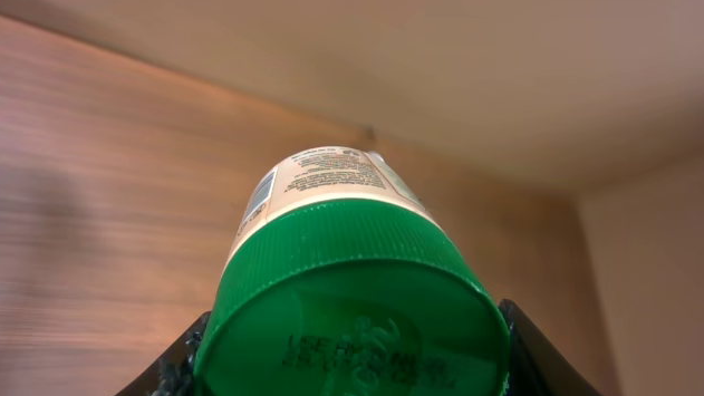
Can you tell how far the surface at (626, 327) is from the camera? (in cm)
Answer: 78.9cm
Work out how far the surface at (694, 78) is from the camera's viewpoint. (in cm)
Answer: 55.0cm
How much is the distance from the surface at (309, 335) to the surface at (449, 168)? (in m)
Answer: 0.708m
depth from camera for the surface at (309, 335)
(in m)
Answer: 0.065m
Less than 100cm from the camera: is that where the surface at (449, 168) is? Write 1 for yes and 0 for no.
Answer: 1
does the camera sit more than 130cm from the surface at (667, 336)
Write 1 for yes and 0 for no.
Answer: 0
